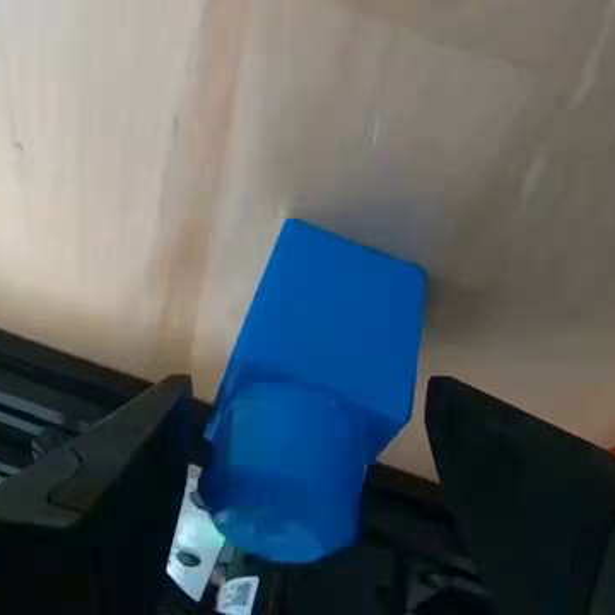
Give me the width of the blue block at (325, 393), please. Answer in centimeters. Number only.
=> 3.0
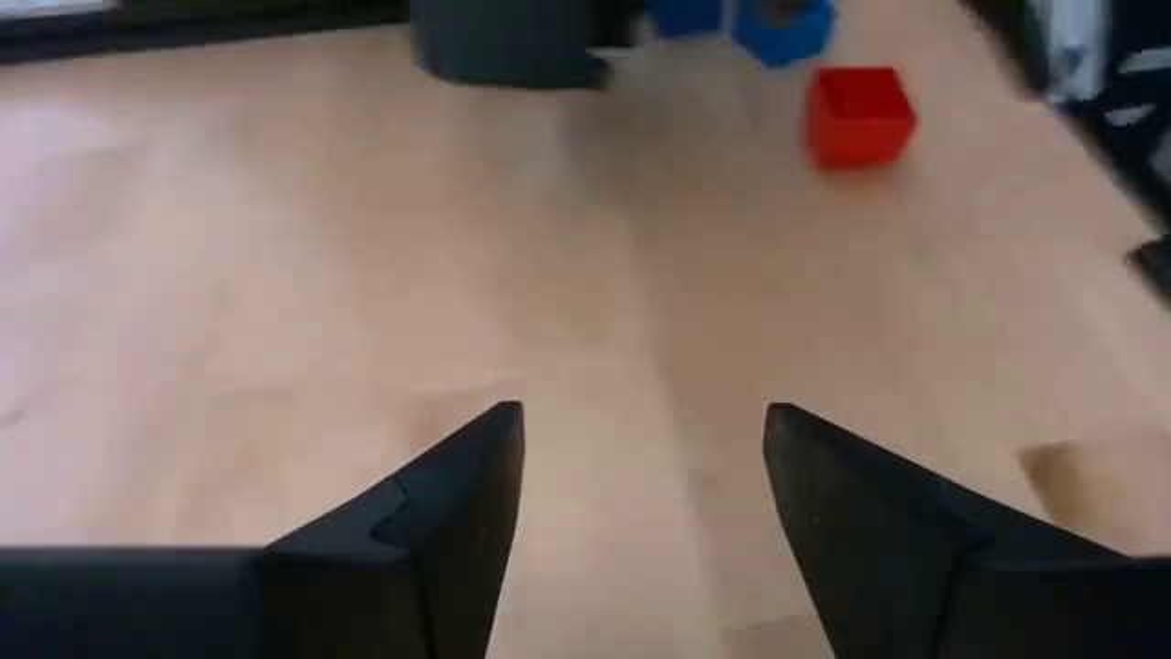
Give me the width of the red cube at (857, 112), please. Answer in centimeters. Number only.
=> 3.7
